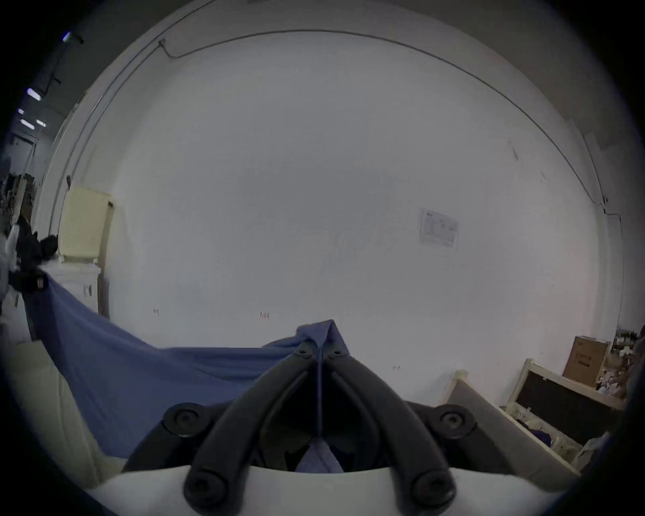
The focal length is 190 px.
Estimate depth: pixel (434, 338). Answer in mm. 729 mm
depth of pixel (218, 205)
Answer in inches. 29.2 in
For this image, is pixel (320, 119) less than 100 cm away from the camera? yep
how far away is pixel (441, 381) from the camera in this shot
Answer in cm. 71.9 cm
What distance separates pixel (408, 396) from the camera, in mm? 718 mm
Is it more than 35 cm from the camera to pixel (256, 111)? yep
